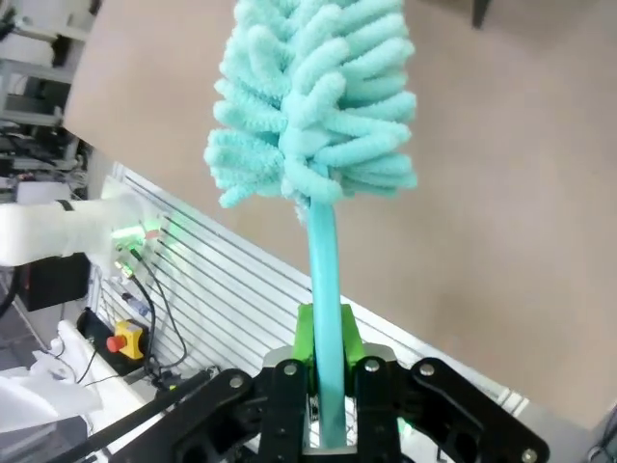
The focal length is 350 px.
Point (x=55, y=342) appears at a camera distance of 792 millimeters.
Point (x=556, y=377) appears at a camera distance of 333 millimeters.
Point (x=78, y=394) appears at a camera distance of 596 millimeters.
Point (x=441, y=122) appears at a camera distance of 366 millimeters.
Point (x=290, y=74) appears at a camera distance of 108 millimeters.
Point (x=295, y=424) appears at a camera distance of 80 millimeters.
